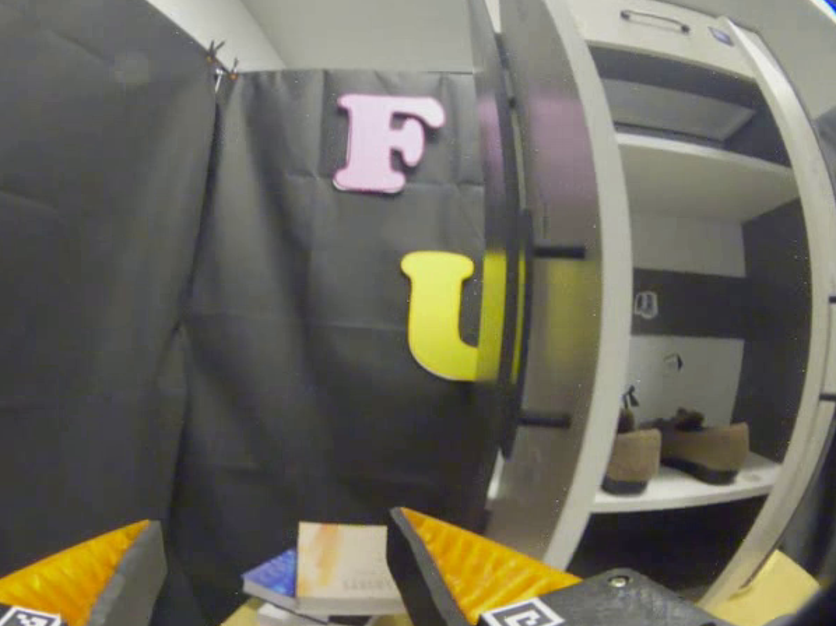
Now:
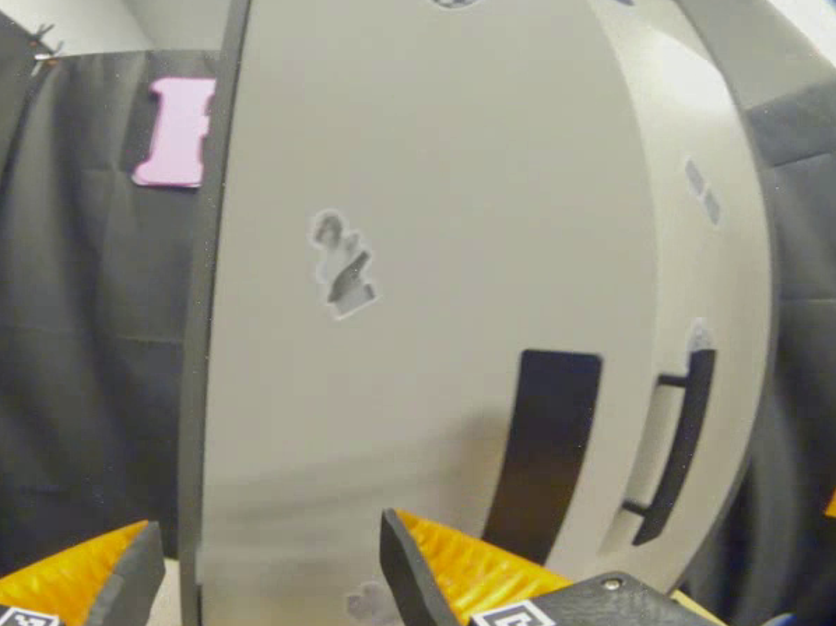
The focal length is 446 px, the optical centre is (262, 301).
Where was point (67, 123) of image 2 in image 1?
[262, 132]
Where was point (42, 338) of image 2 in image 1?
[255, 324]
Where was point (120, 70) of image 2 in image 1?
[302, 86]
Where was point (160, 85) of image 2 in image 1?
[346, 101]
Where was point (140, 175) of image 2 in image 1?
[340, 181]
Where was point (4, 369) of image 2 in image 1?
[215, 353]
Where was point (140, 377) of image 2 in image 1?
[348, 359]
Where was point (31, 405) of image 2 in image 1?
[240, 386]
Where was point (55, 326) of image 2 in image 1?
[268, 313]
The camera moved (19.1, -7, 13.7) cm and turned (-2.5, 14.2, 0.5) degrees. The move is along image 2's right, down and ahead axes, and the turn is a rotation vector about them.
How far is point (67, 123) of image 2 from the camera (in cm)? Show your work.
Same point in image 1: (262, 132)
Lens distortion: too large to triangulate
Depth by eye ≈ 90.6 cm
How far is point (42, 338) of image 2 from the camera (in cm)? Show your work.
Same point in image 1: (255, 324)
Lens distortion: too large to triangulate
Depth by eye ≈ 84.0 cm
